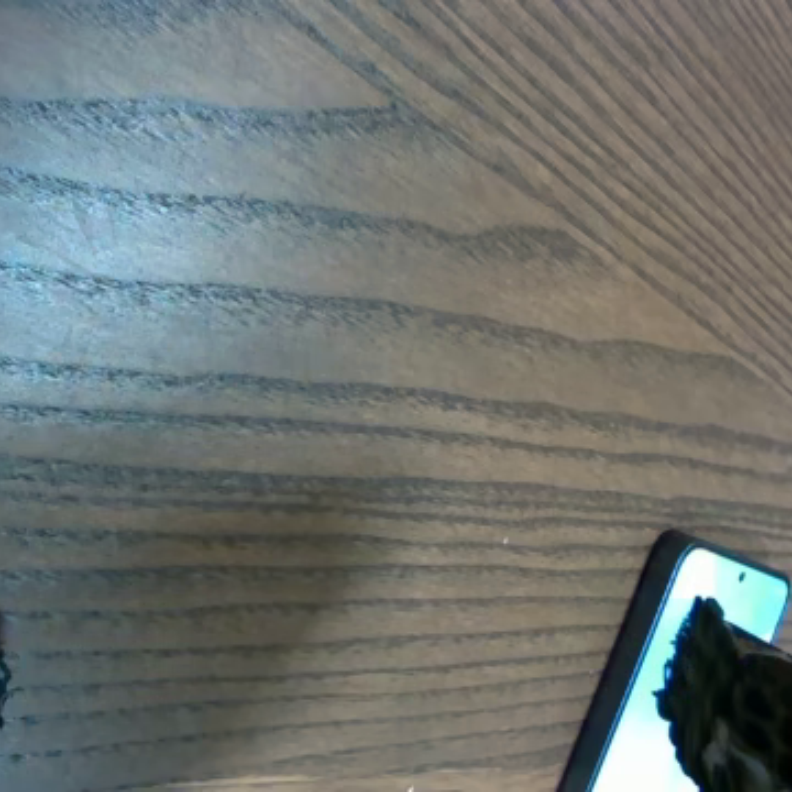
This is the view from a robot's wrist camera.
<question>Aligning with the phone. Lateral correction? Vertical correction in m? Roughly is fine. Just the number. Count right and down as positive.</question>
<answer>[+0.08, +0.10]</answer>
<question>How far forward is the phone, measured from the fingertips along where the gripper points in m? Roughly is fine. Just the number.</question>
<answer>0.06</answer>
